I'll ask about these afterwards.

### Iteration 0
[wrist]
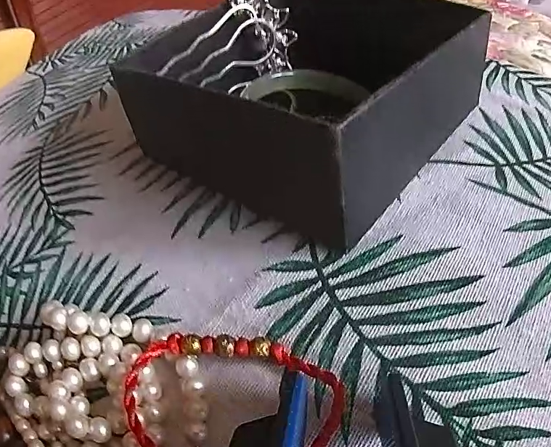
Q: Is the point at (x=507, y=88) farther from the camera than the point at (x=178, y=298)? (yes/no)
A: yes

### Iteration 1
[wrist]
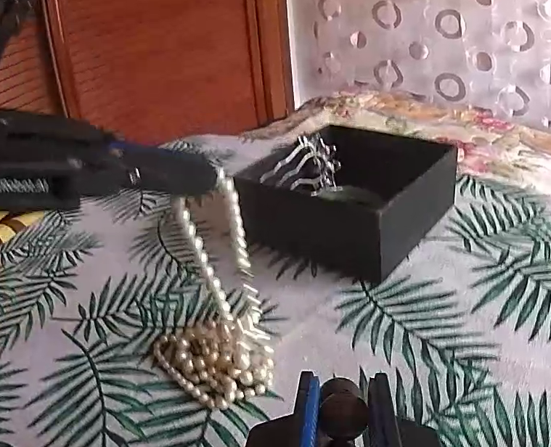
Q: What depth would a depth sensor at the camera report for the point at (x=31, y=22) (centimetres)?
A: 84.5 cm

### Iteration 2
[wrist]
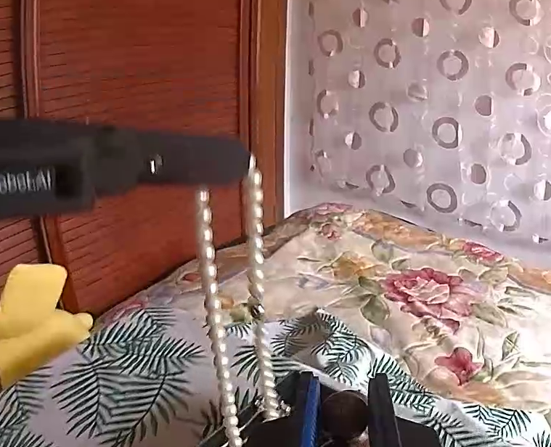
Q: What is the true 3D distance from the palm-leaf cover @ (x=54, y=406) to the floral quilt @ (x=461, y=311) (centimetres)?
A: 94.7 cm

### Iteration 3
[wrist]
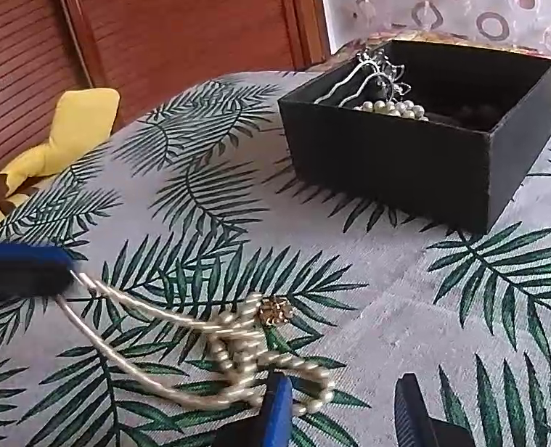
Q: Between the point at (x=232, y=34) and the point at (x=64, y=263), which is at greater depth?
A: the point at (x=232, y=34)
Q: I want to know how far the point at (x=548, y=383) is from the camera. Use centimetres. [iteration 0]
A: 11.4 cm
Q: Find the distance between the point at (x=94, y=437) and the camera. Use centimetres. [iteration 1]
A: 21.7 cm
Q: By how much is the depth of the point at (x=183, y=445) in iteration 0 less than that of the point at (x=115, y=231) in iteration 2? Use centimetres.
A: 99.1 cm
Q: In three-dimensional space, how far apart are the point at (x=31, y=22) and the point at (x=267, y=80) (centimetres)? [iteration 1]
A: 88.7 cm
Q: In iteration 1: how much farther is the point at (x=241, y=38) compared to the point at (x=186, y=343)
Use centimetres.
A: 113.4 cm
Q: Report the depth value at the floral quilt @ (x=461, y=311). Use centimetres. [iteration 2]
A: 103.7 cm
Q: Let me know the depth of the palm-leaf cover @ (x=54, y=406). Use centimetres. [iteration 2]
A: 40.6 cm
